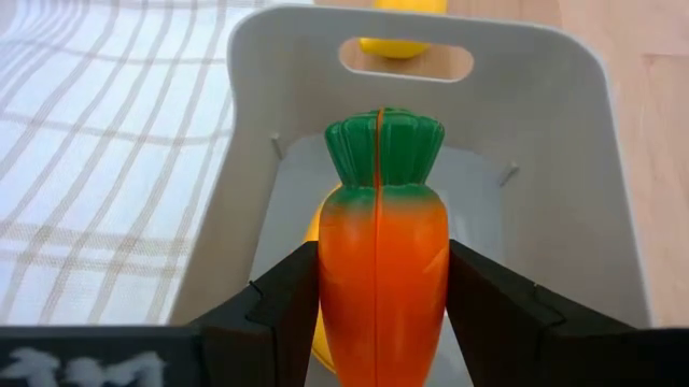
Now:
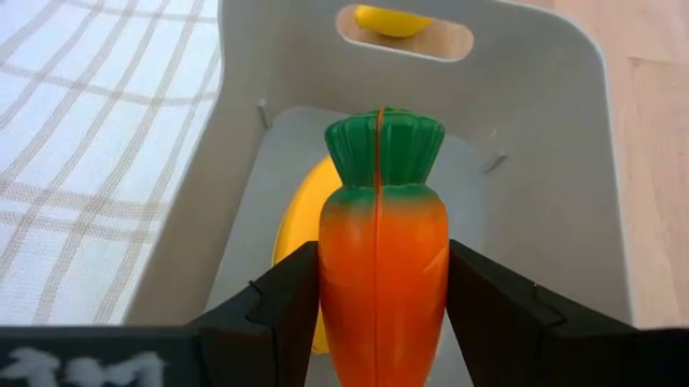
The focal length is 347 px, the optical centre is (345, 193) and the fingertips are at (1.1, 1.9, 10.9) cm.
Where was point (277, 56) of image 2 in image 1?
[286, 91]
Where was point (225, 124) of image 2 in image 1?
[241, 160]
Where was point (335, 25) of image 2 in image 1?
[339, 58]
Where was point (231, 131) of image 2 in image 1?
[248, 166]
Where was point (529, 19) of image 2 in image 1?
[525, 36]
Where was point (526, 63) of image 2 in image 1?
[528, 77]
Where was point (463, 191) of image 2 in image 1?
[478, 204]
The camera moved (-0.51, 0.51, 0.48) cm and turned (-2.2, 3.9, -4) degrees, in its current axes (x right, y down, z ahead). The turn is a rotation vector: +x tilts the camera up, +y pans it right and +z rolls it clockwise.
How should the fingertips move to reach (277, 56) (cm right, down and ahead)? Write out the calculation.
In image 1: (286, 91)
Lens distortion: small
Corrected for the turn = (286, 91) rotated by (2.2, -3.9, 4) degrees = (268, 70)
Disparity in y = 70 − 56 = 14 px
Pixels from centre = 70 − 193 = -123 px
Depth = (focal length × move down − pixels from centre × move ahead) / disparity = (347 × 0.51 − (-123) × 0.48) / 14 = (176.97 − (-59.04)) / 14 = 236.01 / 14 = 16.9 cm
Right of the camera = (x − centre x) × depth / focal length = (277 − 345) × 16.9 / 347 = -3.3 cm
Down from the camera = (y − centre y) × depth / focal length = (56 − 193) × 16.9 / 347 = -6.7 cm
Offset = (right, down, depth) − fingertips = (-3.3, -6.7, 16.9) − (1.1, 1.9, 10.9) = (-4.4, -8.6, 6.0) cm
Between the fingers? no
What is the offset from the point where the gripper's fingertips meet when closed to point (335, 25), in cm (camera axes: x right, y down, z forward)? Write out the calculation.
In image 1: (339, 58)
Lens distortion: small
Corrected for the turn = (339, 58) rotated by (2.2, -3.9, 4) degrees = (325, 41)
Disparity in y = 41 − 25 = 16 px
Pixels from centre = 41 − 193 = -152 px
Depth = (focal length × move down − pixels from centre × move ahead) / disparity = (347 × 0.51 − (-152) × 0.48) / 16 = (176.97 − (-72.96)) / 16 = 249.93 / 16 = 15.6 cm
Right of the camera = (x − centre x) × depth / focal length = (335 − 345) × 15.6 / 347 = -0.4 cm
Down from the camera = (y − centre y) × depth / focal length = (25 − 193) × 15.6 / 347 = -7.6 cm
Offset = (right, down, depth) − fingertips = (-0.4, -7.6, 15.6) − (1.1, 1.9, 10.9) = (-1.5, -9.5, 4.7) cm
Between the fingers? no
